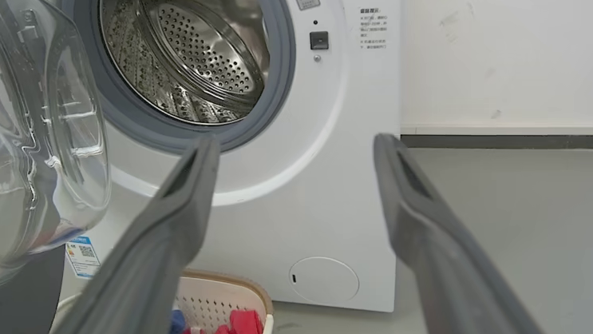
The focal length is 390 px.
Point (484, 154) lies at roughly 112 centimetres from the camera.
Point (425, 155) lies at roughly 114 centimetres from the camera.
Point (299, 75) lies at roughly 50 centimetres from the camera.
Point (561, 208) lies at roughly 90 centimetres from the camera.
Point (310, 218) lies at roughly 60 centimetres from the camera.
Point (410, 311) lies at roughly 72 centimetres from the camera.
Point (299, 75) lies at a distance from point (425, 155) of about 74 centimetres.
